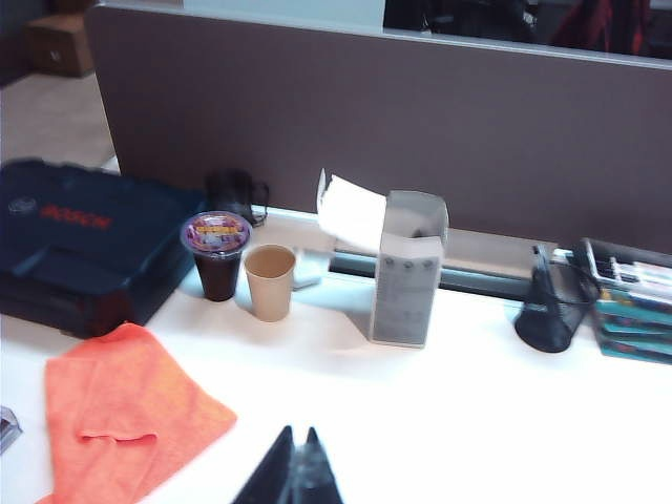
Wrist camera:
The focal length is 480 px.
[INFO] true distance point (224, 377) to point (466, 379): 31.3 cm
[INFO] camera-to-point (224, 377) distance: 60.4 cm
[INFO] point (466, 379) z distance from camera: 62.6 cm
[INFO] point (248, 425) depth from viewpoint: 55.3 cm
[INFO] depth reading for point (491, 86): 67.5 cm
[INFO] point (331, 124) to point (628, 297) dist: 51.3 cm
